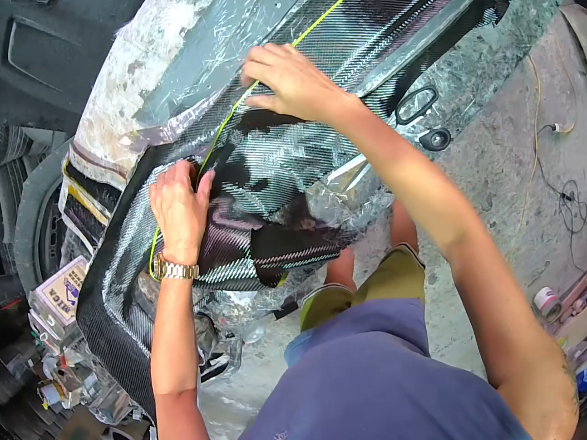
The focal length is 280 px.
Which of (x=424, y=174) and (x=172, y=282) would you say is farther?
(x=172, y=282)

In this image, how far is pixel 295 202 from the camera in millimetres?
521

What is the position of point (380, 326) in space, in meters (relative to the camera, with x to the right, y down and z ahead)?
(0.184, 0.219, 0.530)

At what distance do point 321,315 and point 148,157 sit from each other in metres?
0.581

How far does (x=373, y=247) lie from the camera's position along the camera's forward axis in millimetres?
1333

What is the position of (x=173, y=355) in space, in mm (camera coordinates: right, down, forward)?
(-156, 183, 317)

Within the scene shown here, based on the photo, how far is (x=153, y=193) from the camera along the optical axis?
14.65 inches

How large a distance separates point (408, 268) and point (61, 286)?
956 millimetres

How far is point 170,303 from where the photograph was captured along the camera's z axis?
0.336m

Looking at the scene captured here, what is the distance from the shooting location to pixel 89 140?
54.2cm

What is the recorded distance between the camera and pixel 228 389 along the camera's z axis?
1877 millimetres

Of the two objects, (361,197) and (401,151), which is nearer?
(401,151)

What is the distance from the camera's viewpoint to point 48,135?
1120 millimetres

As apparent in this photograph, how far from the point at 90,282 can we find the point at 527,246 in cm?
192.8

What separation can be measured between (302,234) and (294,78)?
29.4 centimetres

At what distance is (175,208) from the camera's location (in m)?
0.353

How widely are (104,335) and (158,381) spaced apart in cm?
27.0

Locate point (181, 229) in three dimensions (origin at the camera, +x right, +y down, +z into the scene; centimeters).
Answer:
(-15.1, 1.3, 35.5)

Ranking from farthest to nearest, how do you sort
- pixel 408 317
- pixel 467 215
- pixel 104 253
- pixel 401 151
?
pixel 408 317 > pixel 104 253 > pixel 401 151 > pixel 467 215

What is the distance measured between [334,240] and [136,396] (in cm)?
54.1

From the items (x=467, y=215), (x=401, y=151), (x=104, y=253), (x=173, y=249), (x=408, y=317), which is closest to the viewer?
(x=467, y=215)

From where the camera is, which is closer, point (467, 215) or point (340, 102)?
point (467, 215)

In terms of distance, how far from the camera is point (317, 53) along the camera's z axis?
14.11 inches
